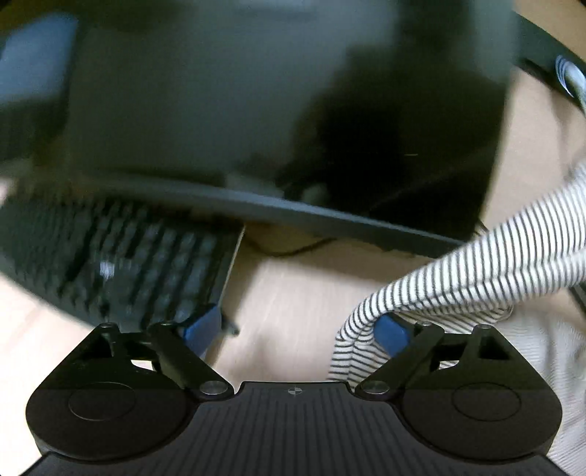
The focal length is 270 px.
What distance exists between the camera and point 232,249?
0.22 meters

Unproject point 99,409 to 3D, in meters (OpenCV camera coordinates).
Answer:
(-0.044, 0.038, 0.042)

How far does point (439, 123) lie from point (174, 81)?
17.1 cm

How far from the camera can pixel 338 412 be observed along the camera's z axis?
5.1 centimetres

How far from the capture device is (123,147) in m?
0.18

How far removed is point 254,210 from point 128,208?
144mm

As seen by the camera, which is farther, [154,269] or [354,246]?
[354,246]

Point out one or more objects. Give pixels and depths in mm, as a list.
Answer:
- light wooden desk (286,304): 241 mm
- black keyboard (128,264): 196 mm
- dark monitor (256,110): 152 mm

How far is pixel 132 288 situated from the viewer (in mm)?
184

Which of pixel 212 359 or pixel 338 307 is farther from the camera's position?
pixel 338 307

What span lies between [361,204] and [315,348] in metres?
0.12

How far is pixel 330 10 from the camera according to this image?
113 mm

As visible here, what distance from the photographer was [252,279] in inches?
10.34

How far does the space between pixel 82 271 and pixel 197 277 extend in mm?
113

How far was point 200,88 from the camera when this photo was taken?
0.15 metres

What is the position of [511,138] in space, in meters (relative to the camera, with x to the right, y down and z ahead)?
(0.319, -0.153, 0.279)

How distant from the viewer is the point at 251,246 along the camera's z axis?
300mm

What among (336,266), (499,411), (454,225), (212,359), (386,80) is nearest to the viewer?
(499,411)
